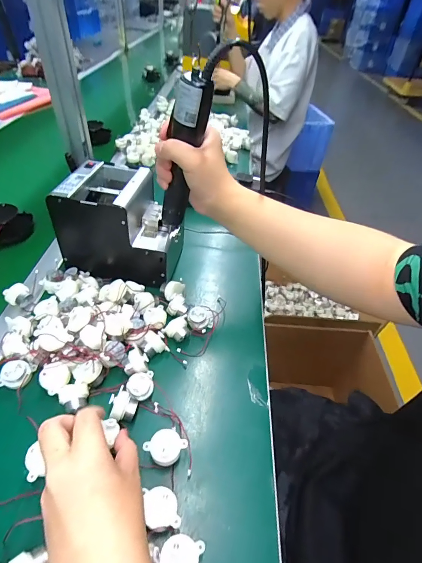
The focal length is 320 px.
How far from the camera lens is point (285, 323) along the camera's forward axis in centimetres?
99.0

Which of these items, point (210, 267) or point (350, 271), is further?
point (210, 267)

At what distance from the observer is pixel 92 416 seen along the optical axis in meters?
0.287

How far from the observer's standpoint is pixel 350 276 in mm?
410

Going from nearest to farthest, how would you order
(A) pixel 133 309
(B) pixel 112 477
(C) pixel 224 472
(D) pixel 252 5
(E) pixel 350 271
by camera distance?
(B) pixel 112 477, (C) pixel 224 472, (E) pixel 350 271, (A) pixel 133 309, (D) pixel 252 5

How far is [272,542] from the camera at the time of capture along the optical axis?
12.27 inches

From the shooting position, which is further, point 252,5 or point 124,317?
point 252,5

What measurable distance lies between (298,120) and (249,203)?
104.0cm

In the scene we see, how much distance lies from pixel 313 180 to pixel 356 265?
1.667m

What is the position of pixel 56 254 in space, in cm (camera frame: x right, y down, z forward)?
(-24.9, -4.3, 51.1)

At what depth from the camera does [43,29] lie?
0.491 metres

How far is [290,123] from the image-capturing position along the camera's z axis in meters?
1.246

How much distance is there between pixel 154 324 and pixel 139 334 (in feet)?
0.080

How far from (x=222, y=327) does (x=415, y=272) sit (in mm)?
253

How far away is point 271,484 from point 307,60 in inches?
49.66

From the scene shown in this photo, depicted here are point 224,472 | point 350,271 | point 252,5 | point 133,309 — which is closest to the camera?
point 224,472

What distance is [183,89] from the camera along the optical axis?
1.104 feet

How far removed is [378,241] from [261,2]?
114.6 centimetres

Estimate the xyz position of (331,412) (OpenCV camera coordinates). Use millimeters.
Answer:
(183, 199, 496)

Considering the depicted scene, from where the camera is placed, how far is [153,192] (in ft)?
1.768

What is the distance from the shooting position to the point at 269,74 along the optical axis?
1.110 meters

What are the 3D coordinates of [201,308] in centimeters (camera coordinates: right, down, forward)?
(-1.4, 3.9, 46.5)

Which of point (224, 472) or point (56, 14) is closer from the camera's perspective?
point (224, 472)
